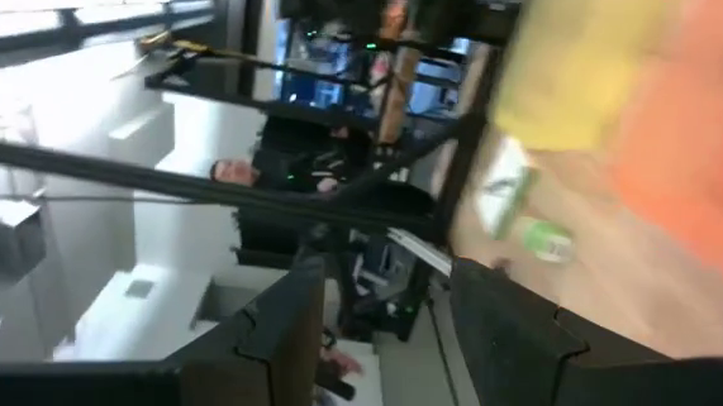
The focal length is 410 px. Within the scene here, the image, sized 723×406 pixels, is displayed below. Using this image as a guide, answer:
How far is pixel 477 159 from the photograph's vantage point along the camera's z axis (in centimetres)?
66.5

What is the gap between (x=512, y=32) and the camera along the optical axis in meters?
0.599

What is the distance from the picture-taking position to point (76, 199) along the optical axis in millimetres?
2915

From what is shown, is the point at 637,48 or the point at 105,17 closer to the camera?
the point at 637,48

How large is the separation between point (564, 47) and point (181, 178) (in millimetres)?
629

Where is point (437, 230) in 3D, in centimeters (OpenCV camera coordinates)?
(13.7, 5.1, 74.8)

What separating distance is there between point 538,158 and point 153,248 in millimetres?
3860

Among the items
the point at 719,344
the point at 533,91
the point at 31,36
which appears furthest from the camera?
the point at 31,36

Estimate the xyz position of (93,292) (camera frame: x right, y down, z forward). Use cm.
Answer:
(-216.0, 72.3, 323.9)

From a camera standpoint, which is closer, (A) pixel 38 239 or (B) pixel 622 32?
(B) pixel 622 32

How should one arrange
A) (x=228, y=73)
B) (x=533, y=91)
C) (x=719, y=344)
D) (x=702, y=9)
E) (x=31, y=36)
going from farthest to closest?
(x=228, y=73) > (x=31, y=36) > (x=533, y=91) > (x=702, y=9) > (x=719, y=344)

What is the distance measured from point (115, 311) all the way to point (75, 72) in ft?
6.117

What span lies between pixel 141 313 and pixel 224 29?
8.527 feet

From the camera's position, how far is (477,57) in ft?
2.183

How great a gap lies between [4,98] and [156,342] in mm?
1965

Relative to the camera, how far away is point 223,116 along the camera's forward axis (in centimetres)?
359.3

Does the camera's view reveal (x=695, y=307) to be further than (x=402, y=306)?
No

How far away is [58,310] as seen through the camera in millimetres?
2906

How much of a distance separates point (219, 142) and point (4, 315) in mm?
1967

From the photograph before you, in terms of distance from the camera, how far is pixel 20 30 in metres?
2.116

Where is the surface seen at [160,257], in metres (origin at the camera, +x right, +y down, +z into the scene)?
(-1.846, 0.500, 3.724)

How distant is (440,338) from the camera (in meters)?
2.268

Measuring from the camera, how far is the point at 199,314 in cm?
353.9
